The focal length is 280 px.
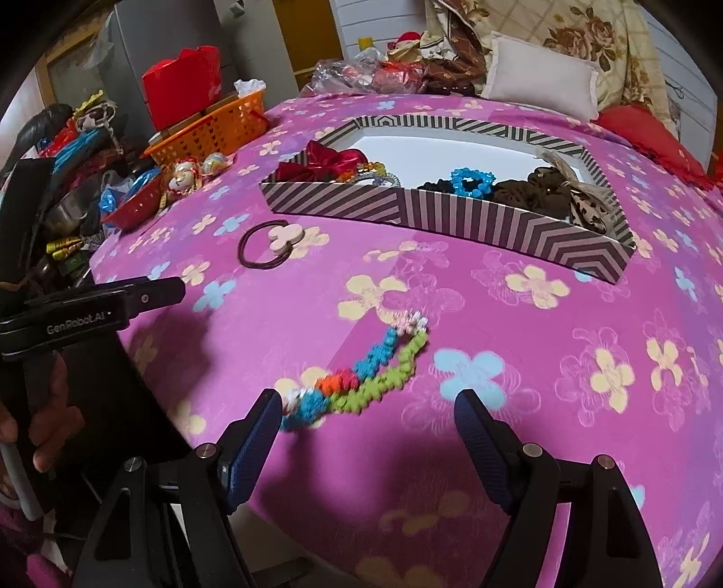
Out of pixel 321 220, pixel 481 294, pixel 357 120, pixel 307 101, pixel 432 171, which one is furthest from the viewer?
pixel 307 101

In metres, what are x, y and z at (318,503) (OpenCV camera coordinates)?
(-0.021, 0.086, 0.110)

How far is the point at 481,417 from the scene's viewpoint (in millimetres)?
89

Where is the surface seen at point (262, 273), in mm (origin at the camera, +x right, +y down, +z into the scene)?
(-81, -38, 211)

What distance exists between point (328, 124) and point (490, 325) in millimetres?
546

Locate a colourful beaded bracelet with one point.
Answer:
(371,373)

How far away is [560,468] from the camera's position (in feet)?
0.20

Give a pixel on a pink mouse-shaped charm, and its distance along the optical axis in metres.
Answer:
(283,238), 0.225 metres

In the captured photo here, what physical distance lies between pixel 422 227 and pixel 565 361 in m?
0.14

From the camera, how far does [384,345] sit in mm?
148

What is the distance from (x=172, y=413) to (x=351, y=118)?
59.5 cm

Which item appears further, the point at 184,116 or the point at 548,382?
the point at 184,116

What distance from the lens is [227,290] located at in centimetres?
20.8

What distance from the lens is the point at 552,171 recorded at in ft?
0.65

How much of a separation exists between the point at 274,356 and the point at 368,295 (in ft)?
0.23

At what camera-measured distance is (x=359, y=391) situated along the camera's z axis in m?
0.14

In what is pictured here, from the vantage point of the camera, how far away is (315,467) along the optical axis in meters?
0.12

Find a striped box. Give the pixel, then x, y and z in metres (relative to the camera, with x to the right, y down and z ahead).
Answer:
(452, 217), at (0.063, -0.073, 0.180)

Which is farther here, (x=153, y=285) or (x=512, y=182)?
(x=512, y=182)

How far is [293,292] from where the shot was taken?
19.1cm
